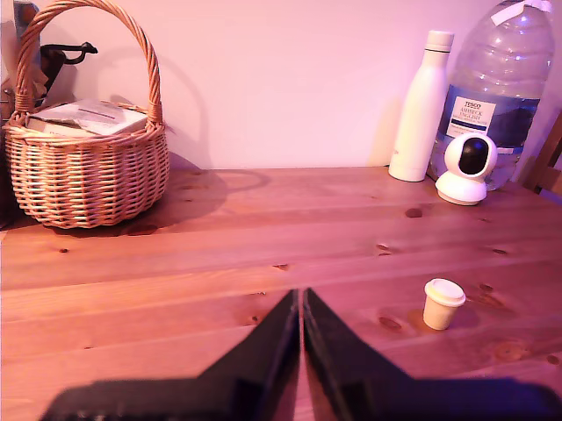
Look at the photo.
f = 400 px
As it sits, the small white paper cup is 43 millimeters tall.
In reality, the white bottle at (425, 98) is 60 millimeters wide.
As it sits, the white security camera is 111 millimeters tall.
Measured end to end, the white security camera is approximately 117 millimeters.
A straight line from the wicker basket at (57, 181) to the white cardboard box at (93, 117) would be 105 millimeters long.
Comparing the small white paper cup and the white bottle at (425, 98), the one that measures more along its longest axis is the white bottle.
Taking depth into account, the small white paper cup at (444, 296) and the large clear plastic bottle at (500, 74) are 440 millimeters apart.
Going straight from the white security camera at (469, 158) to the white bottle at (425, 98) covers 123 millimeters.
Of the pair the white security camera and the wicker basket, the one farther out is the white security camera.
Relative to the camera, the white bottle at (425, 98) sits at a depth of 663 millimeters.
